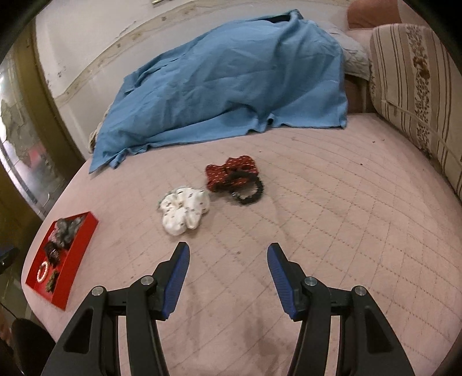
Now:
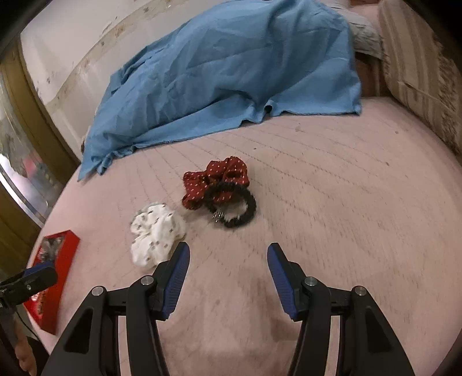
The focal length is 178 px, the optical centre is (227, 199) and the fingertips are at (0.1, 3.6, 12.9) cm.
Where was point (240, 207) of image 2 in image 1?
[251, 190]
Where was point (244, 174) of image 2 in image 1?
[255, 167]
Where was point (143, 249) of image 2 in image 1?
[178, 217]
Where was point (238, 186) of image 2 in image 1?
[252, 174]
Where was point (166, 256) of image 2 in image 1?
[197, 222]
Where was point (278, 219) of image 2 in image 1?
[279, 199]
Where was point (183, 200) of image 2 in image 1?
[208, 184]
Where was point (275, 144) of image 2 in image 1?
[276, 149]
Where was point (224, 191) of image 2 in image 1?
[241, 178]
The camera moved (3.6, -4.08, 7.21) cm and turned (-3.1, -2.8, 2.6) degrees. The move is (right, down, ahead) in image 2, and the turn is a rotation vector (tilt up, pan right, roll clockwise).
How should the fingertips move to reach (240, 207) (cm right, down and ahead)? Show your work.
Match in image 1: (251, 190)
Lens distortion: small
Without the rotation = (251, 190) rotated by (3.1, 2.8, -2.6) degrees = (259, 179)
Disparity in y = 179 - 207 = -28 px
Pixels from centre = 179 - 199 = -20 px
Depth = (focal length * move down - pixels from centre * move ahead) / disparity = (178 * (-4.08) - (-20) * 7.21) / (-28) = (-726.24 - (-144.2)) / (-28) = -582.04 / (-28) = 20.8 cm
Right of the camera = (x - centre x) * depth / focal length = (240 - 227) * 20.8 / 178 = 1.5 cm
Down from the camera = (y - centre y) * depth / focal length = (207 - 199) * 20.8 / 178 = 0.9 cm
Offset = (right, down, depth) - fingertips = (1.5, 0.9, 20.8) - (0.1, 3.6, 12.9) = (1.4, -2.7, 7.9) cm
Between the fingers? no
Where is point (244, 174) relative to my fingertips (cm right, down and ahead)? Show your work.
Match in image 1: (255, 167)
Lens distortion: small
Without the rotation = (255, 167) rotated by (3.1, 2.8, -2.6) degrees = (263, 155)
Disparity in x = 263 - 244 = 19 px
Pixels from centre = 263 - 227 = 36 px
Depth = (focal length * move right - pixels from centre * move ahead) / disparity = (178 * 3.6 - 36 * 7.21) / 19 = (640.8 - 259.56) / 19 = 381.24 / 19 = 20.1 cm
Right of the camera = (x - centre x) * depth / focal length = (244 - 227) * 20.1 / 178 = 1.9 cm
Down from the camera = (y - centre y) * depth / focal length = (174 - 199) * 20.1 / 178 = -2.8 cm
Offset = (right, down, depth) - fingertips = (1.9, -2.8, 20.1) - (0.1, 3.6, 12.9) = (1.8, -6.4, 7.2) cm
Between the fingers? no
